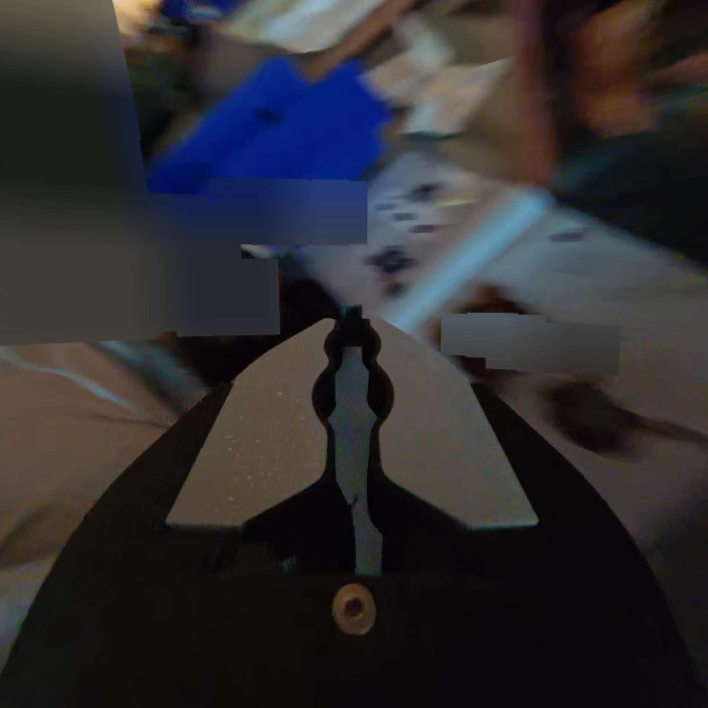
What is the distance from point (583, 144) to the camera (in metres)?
0.241

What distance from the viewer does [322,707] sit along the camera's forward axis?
42 mm

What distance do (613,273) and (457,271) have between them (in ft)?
0.359

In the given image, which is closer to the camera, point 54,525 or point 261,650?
point 261,650

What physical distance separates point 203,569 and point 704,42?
0.829 feet

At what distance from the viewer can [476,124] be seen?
39.9 cm

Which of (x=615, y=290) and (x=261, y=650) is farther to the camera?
(x=615, y=290)

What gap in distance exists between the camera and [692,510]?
18.4cm

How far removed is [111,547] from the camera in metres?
0.061

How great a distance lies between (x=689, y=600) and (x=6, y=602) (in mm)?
295

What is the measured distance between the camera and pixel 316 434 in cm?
8.0

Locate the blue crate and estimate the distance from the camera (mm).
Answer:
(287, 126), 362 mm

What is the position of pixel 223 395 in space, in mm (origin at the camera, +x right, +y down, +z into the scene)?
(-31, 10, 91)

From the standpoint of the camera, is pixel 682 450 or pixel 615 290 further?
pixel 615 290

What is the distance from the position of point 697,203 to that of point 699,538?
0.174 m

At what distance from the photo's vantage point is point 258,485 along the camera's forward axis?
70 millimetres

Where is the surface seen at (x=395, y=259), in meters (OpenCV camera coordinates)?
(0.040, -0.091, 0.359)

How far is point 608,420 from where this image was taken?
218 mm
